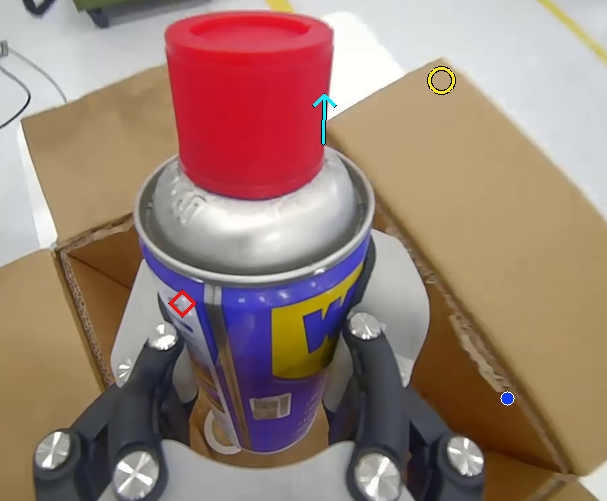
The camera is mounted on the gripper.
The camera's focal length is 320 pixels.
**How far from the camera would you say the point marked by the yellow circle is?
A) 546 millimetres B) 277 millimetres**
B) 277 millimetres

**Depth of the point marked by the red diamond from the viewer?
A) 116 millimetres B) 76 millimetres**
B) 76 millimetres

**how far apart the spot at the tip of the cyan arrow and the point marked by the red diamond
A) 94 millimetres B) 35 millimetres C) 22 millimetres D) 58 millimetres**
D) 58 millimetres

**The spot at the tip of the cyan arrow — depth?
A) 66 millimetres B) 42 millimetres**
A) 66 millimetres

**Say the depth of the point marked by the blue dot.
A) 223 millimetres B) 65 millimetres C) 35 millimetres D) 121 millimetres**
A) 223 millimetres

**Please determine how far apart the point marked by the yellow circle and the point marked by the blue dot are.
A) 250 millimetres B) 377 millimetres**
A) 250 millimetres

